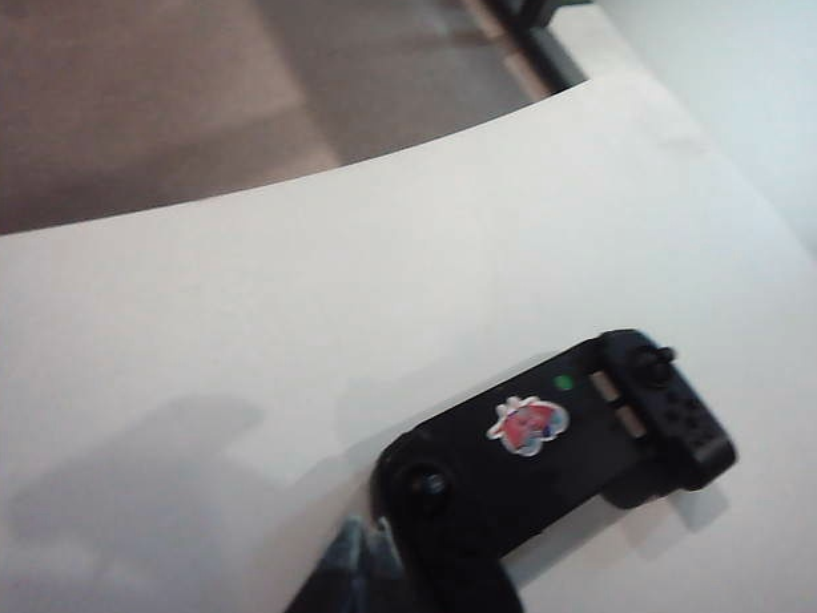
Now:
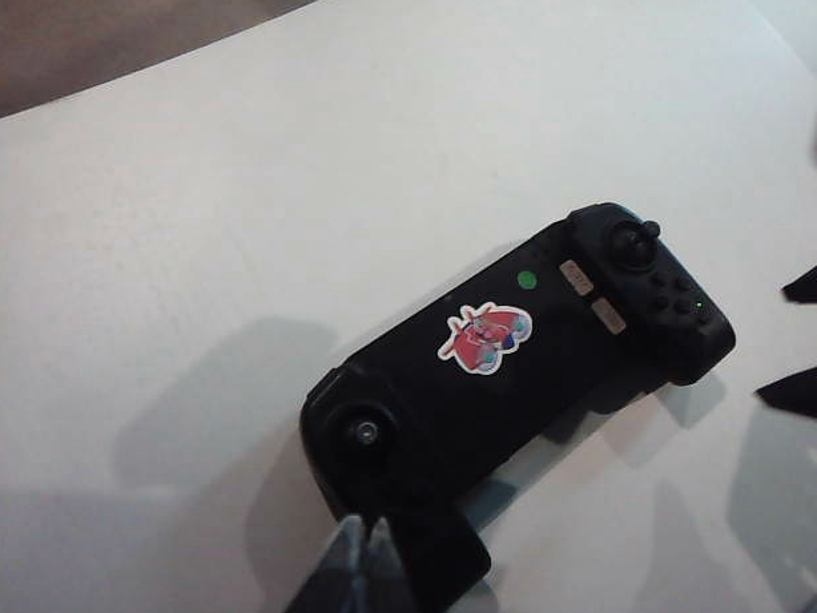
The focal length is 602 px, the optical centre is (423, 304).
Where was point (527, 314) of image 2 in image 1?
[563, 410]
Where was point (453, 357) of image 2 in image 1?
[500, 437]
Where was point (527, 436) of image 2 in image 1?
[559, 513]
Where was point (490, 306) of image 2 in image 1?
[532, 400]
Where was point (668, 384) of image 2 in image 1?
[679, 490]
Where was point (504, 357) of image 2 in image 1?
[543, 443]
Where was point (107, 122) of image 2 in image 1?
[246, 224]
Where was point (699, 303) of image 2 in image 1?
[706, 421]
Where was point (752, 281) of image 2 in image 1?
[754, 411]
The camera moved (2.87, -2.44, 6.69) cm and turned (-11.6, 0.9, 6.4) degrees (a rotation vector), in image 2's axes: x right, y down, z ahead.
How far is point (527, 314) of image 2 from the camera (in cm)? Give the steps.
In image 1: (563, 410)
Lens distortion: small
Corrected for the turn = (563, 410) rotated by (11.6, -0.9, -6.4) degrees = (555, 272)
Shift in y = 272 - 314 = -42 px
Pixels from centre = 272 - 304 = -32 px
Depth = (focal length * move down - pixels from centre * move ahead) / shift = (602 * (-2.44) - (-32) * 6.69) / (-42) = (-1468.88 - (-214.08)) / (-42) = -1254.8 / (-42) = 29.9 cm
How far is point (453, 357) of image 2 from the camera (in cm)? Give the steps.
In image 1: (500, 437)
Lens distortion: small
Corrected for the turn = (500, 437) rotated by (11.6, -0.9, -6.4) degrees = (496, 305)
Shift in y = 305 - 357 = -52 px
Pixels from centre = 305 - 304 = 1 px
Depth = (focal length * move down - pixels from centre * move ahead) / shift = (602 * (-2.44) - 1 * 6.69) / (-52) = (-1468.88 - 6.69) / (-52) = -1475.57 / (-52) = 28.4 cm
